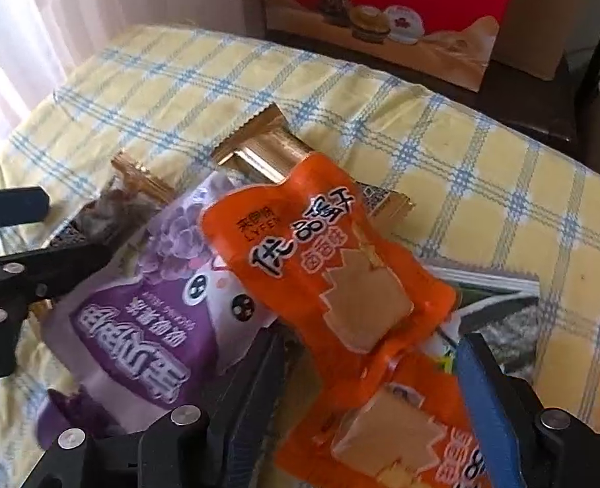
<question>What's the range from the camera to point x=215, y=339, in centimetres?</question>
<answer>11.7</answer>
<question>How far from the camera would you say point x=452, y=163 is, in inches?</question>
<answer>7.1</answer>
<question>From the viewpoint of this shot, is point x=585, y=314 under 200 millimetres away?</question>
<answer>yes</answer>
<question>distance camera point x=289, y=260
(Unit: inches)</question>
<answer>4.9</answer>
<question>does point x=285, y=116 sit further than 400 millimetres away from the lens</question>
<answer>no</answer>
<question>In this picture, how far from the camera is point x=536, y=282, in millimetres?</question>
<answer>141</answer>
